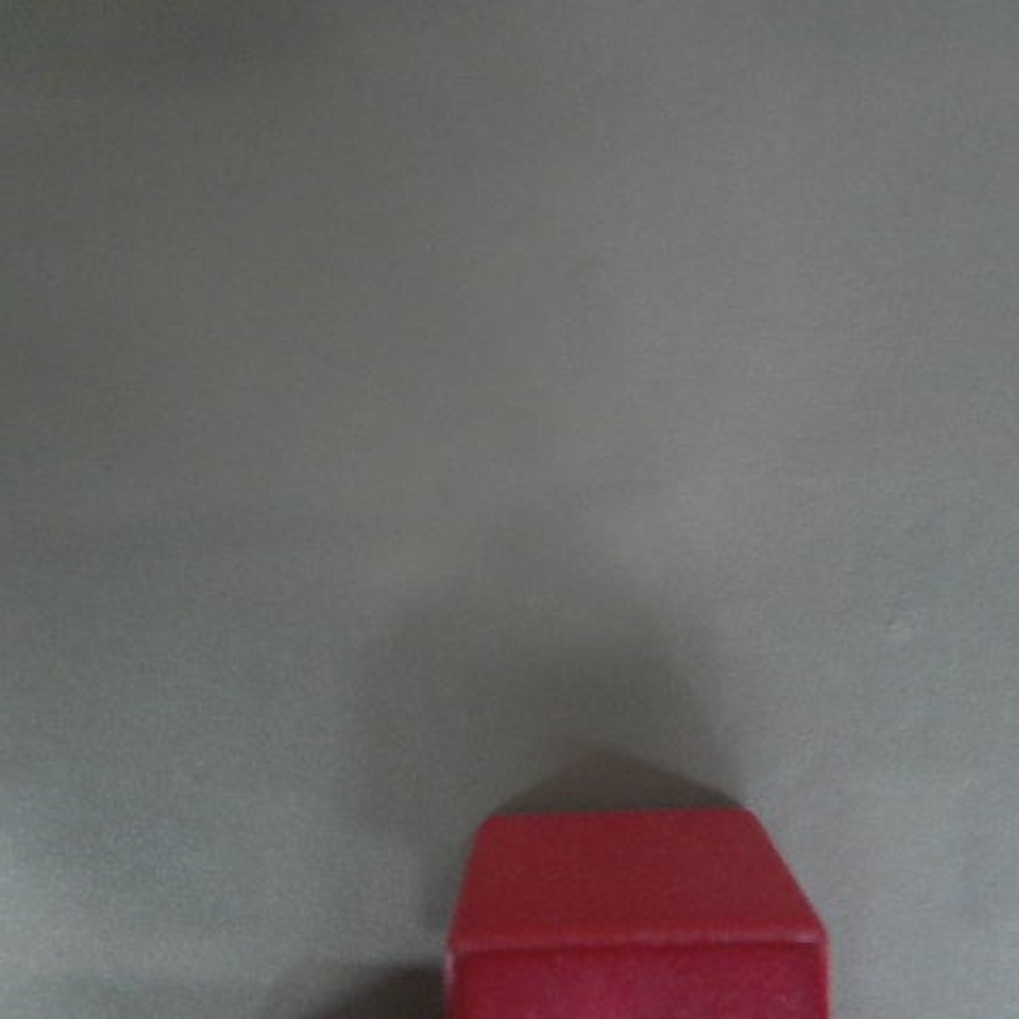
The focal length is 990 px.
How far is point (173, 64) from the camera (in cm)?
17.3
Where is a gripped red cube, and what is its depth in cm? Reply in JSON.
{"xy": [620, 913], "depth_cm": 13.4}
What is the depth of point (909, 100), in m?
0.176
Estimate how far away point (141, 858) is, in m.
0.176
